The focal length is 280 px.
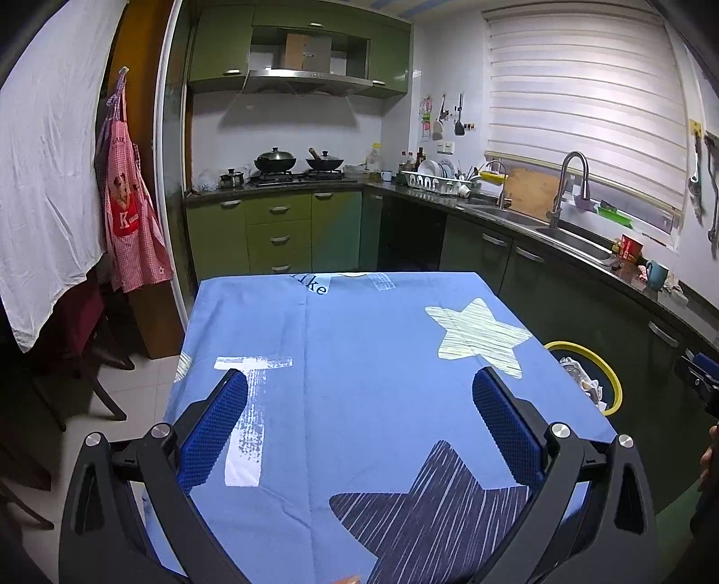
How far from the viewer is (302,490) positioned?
21.7cm

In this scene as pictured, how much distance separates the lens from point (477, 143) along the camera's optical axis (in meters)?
1.577

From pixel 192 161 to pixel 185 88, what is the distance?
0.633m

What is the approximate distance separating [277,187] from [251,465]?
1754 millimetres

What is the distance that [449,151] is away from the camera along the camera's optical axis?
5.896ft

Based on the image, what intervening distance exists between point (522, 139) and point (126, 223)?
216.1 centimetres

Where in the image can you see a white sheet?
[41, 180]

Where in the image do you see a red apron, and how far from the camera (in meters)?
(128, 225), 0.837 meters

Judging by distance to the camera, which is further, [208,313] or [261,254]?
[261,254]

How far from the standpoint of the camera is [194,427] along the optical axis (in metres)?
0.069

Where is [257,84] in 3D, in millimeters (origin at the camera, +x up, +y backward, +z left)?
(1544, -1489, 726)

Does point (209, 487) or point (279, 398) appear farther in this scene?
point (279, 398)

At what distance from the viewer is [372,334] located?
452 mm

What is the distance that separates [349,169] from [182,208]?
1.477 meters

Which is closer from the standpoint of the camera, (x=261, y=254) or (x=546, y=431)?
(x=546, y=431)

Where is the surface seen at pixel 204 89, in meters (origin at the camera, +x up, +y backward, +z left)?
(1.548, -1.395, 1.144)

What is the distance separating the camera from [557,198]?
1.065 m

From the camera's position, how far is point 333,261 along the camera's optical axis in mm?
2126

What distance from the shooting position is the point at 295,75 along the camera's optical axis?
55.65 inches
